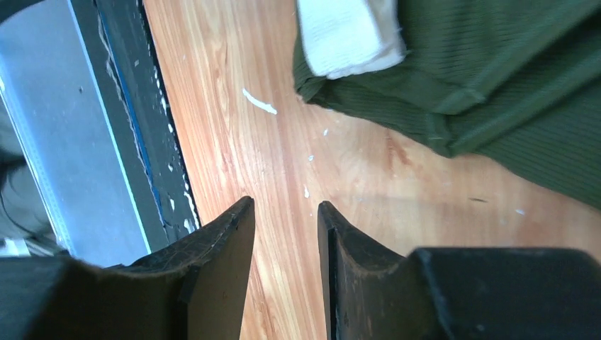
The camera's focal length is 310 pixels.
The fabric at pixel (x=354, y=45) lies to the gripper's right.
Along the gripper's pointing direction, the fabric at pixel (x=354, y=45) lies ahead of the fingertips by 3.5 cm.
